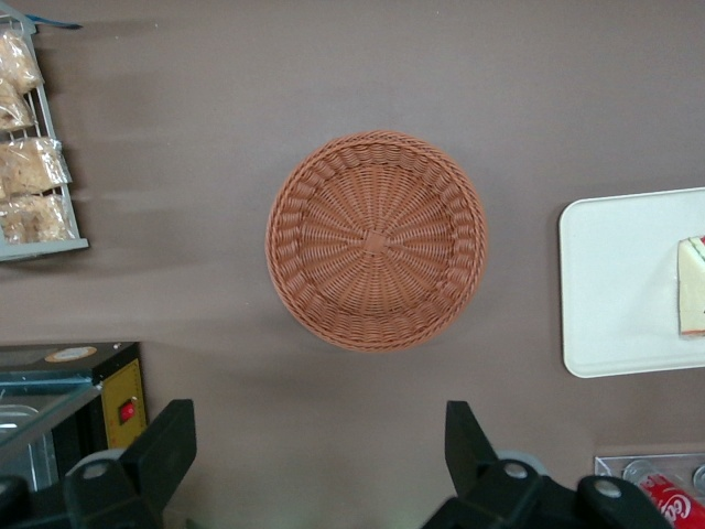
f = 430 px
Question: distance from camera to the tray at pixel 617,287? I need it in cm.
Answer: 62.4 centimetres.

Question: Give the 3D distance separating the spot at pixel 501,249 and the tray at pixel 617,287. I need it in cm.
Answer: 18.1 centimetres.

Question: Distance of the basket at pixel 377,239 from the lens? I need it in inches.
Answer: 23.9 inches.

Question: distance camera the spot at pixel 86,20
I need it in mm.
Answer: 585 millimetres.

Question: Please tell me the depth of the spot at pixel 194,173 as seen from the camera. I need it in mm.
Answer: 611 millimetres.

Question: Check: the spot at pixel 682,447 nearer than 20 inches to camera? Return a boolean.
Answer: False

